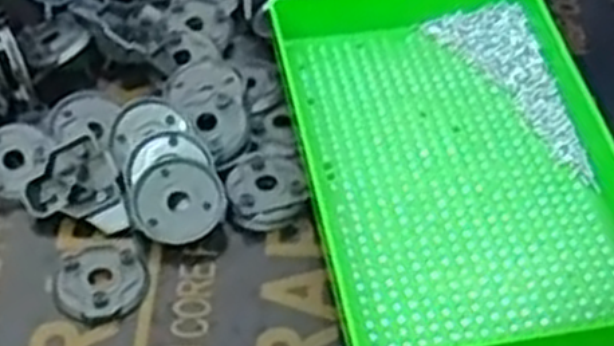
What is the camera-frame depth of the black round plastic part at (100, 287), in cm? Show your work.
Opposite edges: (52, 282), (149, 282)
Physical size across the view ≈ 4.5 cm
Size in pixels = 149 - 52 = 97 px
Focal length ≈ 1080 px
Distance from the camera = focal length * physical size / size in pixels = 1080 * 4.5 / 97 = 50.1 cm
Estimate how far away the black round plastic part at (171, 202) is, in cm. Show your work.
Opposite edges: (128, 203), (226, 204)
Physical size across the view ≈ 4.8 cm
Size in pixels = sqrt((226 - 128)^2 + (204 - 203)^2) = 98 px
Distance from the camera = focal length * physical size / size in pixels = 1080 * 4.8 / 98 = 52.9 cm
